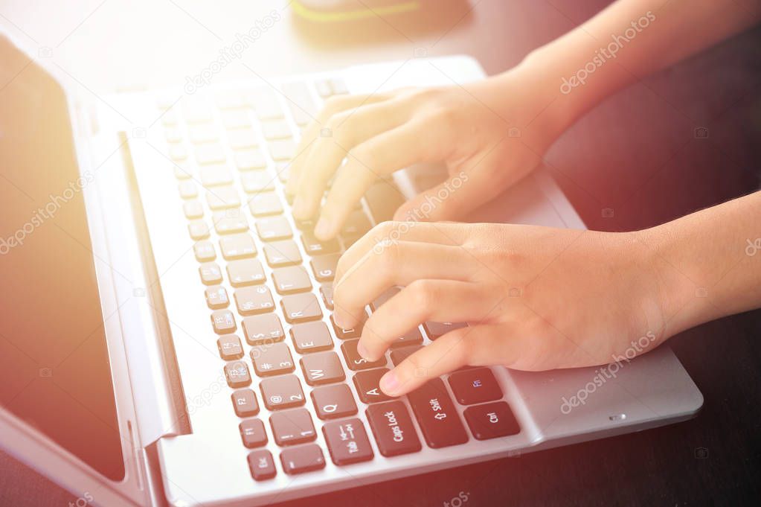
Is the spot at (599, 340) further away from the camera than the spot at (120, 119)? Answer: No
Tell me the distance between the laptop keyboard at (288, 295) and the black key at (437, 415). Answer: Approximately 94 mm
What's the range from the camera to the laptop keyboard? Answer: Approximately 524 mm
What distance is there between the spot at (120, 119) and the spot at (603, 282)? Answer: Approximately 266 mm
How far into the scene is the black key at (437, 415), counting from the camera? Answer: Approximately 481 mm
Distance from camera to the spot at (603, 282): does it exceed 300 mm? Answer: Yes
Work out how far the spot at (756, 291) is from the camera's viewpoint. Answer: Approximately 528 mm
